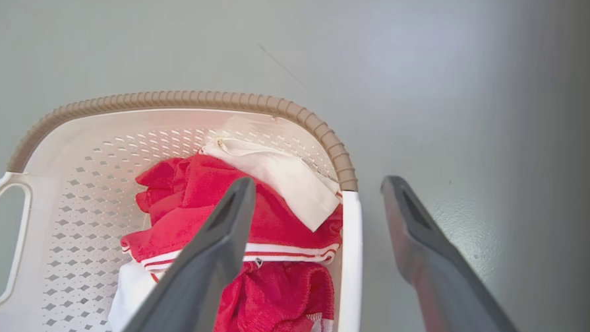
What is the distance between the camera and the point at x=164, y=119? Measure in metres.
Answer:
It's roughly 0.277 metres from the lens.
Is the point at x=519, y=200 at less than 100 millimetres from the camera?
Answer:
Nope.
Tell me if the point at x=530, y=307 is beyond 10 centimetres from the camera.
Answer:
Yep.
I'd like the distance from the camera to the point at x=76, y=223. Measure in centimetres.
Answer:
Roughly 30.5 centimetres.
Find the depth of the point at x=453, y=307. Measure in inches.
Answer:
Maybe 2.6 inches.
